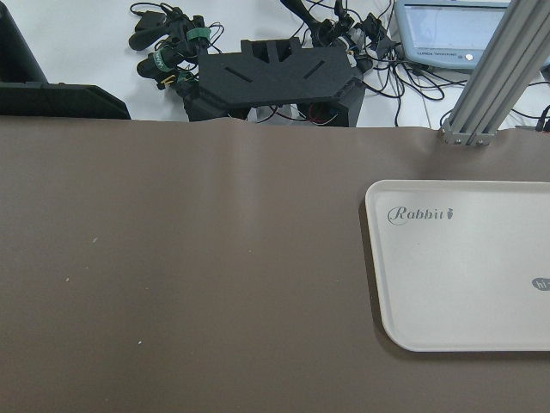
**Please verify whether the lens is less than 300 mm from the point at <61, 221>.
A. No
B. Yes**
A.

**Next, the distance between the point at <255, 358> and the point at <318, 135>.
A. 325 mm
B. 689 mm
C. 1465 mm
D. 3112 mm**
A.

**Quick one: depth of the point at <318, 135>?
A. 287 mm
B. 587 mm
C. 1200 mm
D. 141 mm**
B.

